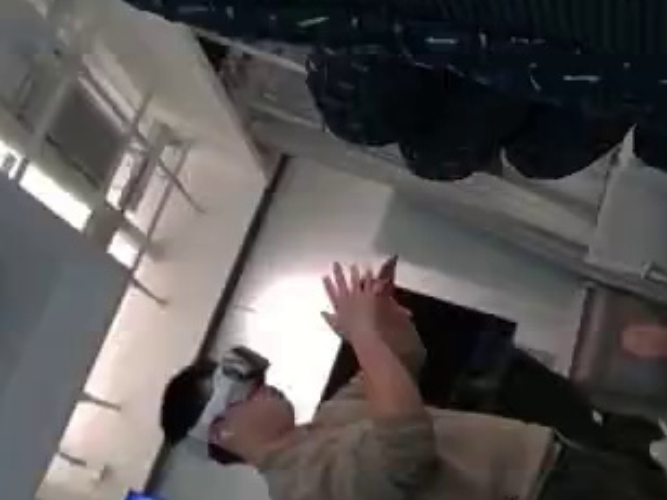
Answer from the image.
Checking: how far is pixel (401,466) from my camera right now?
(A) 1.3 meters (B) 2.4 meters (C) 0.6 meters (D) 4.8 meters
(A)
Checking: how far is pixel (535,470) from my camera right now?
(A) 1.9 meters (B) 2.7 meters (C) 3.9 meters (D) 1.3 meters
(D)
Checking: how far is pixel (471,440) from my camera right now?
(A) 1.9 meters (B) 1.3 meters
(B)
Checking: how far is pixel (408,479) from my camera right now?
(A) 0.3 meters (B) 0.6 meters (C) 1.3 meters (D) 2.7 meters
(C)
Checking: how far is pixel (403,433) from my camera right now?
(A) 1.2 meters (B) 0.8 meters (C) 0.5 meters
(A)
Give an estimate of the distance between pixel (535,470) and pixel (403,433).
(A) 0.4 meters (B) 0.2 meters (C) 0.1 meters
(B)
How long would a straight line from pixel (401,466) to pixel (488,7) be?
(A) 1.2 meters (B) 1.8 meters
(A)
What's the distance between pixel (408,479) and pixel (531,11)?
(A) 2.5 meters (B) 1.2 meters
(B)
